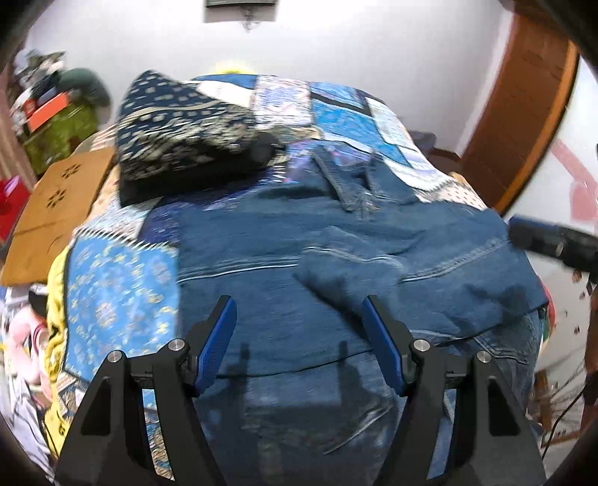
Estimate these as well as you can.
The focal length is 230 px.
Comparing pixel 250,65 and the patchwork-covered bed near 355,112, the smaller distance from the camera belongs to the patchwork-covered bed near 355,112.
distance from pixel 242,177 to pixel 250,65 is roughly 1191 mm
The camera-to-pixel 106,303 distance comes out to 188 mm.
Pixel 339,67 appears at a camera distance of 1146 mm.
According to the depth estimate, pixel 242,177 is 350 mm from the camera.
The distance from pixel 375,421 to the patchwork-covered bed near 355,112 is 745 mm.
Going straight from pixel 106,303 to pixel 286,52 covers 1461 mm.
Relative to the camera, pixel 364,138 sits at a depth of 569 mm.
